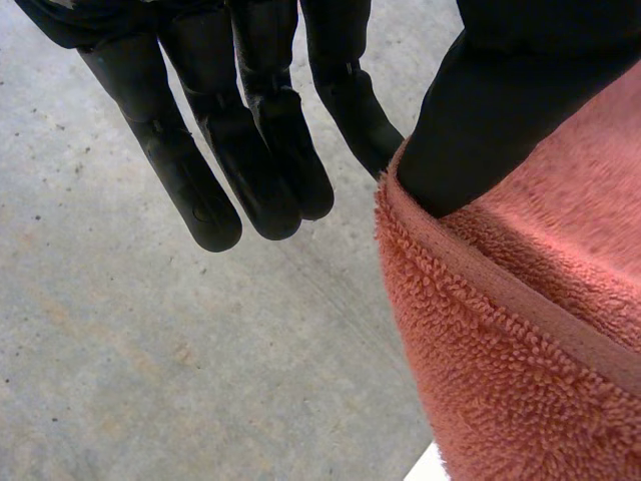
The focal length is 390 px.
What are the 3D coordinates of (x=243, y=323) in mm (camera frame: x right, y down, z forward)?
(-133, 136, 674)

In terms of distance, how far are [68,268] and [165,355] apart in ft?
0.71

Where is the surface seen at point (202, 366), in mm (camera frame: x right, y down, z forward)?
(-196, 202, 646)

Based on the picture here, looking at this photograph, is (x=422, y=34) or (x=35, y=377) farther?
(x=422, y=34)

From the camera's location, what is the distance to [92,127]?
0.70 metres

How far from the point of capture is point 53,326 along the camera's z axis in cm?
62.0

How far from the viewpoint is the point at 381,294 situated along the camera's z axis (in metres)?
0.73

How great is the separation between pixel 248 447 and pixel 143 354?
0.23 meters

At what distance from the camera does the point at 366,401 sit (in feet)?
2.23

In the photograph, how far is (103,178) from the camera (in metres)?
0.69

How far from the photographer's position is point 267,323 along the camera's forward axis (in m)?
0.68

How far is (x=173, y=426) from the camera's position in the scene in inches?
24.34

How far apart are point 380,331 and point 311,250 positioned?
0.19 meters

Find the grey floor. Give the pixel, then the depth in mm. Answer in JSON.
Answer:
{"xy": [151, 351], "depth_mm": 638}

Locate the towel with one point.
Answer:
[521, 351]

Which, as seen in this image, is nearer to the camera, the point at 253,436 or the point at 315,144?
the point at 253,436

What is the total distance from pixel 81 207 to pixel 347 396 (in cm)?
55.9

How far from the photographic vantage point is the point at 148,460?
601 millimetres
